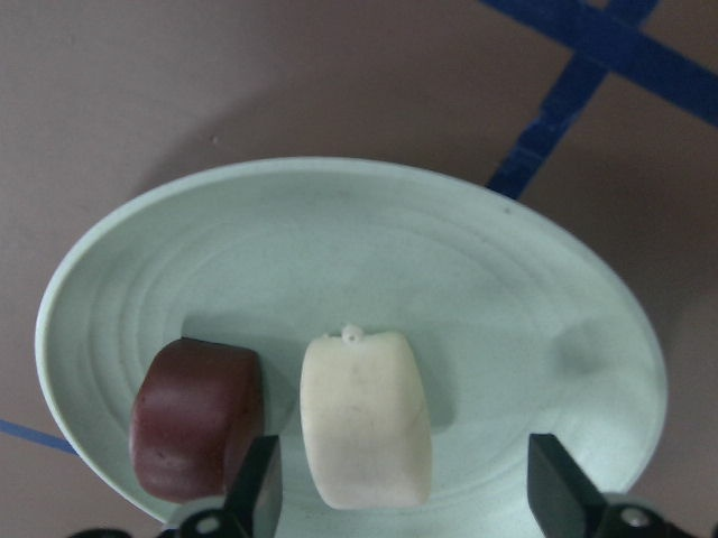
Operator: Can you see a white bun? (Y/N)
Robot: Y
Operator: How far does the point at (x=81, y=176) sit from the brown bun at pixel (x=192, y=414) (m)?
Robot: Around 0.08 m.
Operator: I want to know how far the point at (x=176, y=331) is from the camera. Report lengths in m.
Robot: It's roughly 0.18 m from the lens.
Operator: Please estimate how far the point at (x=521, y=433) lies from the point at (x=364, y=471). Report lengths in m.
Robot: Around 0.07 m, point to point.
